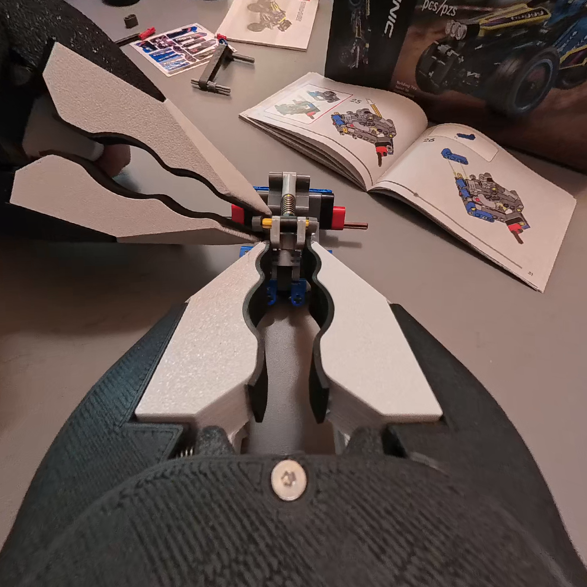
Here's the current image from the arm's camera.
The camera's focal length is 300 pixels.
Can you tell if point (553,18) is more than 40 cm away from the camera? Return a boolean.

False

Looking at this photo, what's the depth of point (533,196), in cm?

22.9 cm.

Assess if point (47,245) is at a larger distance from the camera than point (577,534). Return a boolean.

True

Which is the far one, point (495,274) or point (313,102)?

Point (313,102).

Not the pixel distance, the real one: how far is point (533,196) from point (577,534), in cm?

20.9 cm.

